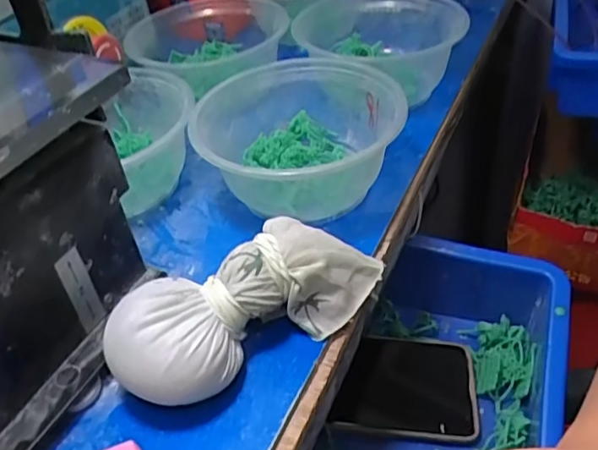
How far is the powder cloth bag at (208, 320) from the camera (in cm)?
29.3
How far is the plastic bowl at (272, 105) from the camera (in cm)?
38.2
